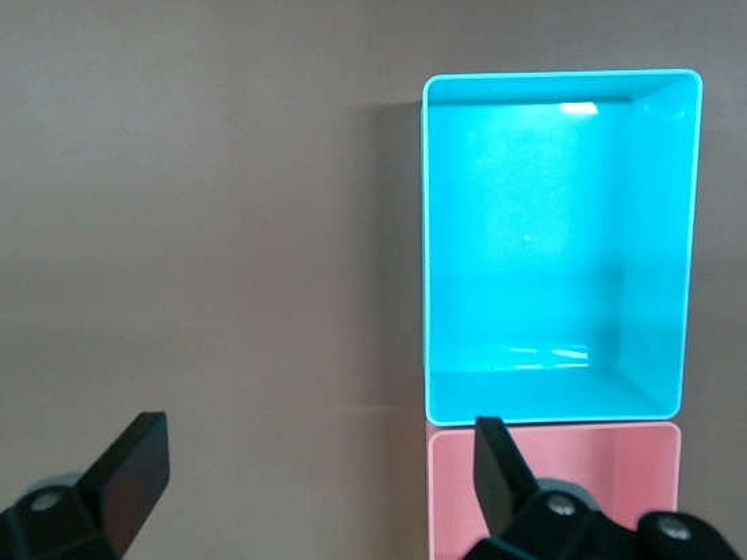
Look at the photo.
Please report the distance between the lens and the blue bin at column 560, row 175. Roughly is fine. Write numbers in words.
Answer: twenty-two inches
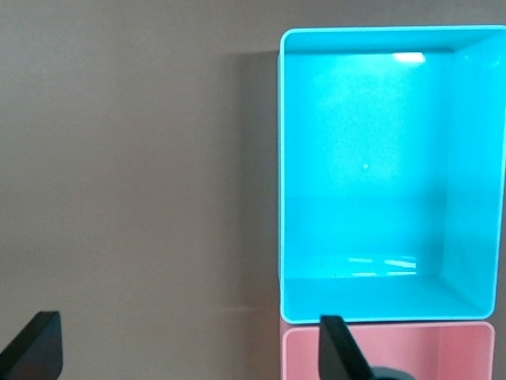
Please report the distance between the lens and the blue bin at column 393, row 114. Roughly is fine. Write numbers in words.
Answer: twenty-two inches
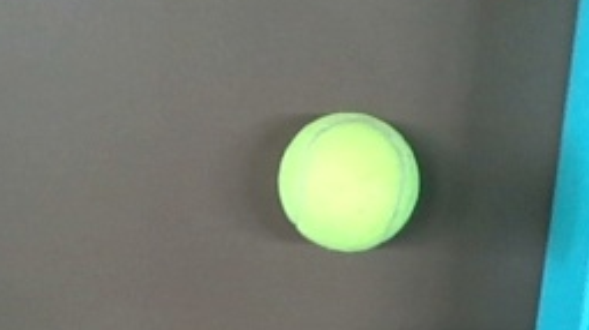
Please report the distance between the lens and the yellow-green tennis ball. Roughly is fine. Write numbers in words.
Answer: sixteen inches
